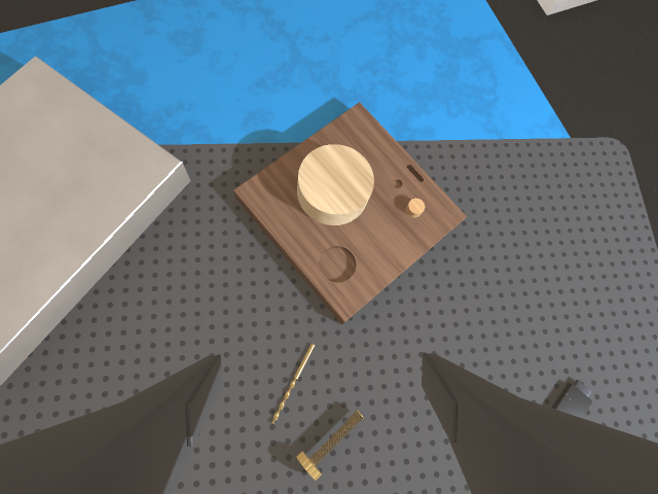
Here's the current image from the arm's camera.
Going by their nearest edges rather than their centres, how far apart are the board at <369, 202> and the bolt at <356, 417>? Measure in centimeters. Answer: 5.9 centimeters.
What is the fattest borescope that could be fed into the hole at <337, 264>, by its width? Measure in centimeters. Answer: 2.7 centimeters.
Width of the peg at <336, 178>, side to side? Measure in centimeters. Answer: 5.5 centimeters.
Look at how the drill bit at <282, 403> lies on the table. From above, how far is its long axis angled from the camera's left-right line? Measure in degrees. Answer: 63°.
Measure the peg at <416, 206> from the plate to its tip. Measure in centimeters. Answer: 0.8 centimeters.
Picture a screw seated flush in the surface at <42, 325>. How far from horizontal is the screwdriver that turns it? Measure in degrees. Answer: 0°.
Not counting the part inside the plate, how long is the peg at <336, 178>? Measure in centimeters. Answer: 2.3 centimeters.
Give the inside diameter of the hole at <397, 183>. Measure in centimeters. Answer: 0.8 centimeters.
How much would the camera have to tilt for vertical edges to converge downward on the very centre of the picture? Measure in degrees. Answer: 18°.
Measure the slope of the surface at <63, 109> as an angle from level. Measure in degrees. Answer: 0°.
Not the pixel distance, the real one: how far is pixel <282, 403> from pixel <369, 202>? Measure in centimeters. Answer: 16.0 centimeters.
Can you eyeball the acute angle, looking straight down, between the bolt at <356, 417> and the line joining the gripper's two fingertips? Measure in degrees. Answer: 42°.
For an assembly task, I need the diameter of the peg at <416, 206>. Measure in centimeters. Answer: 1.3 centimeters.
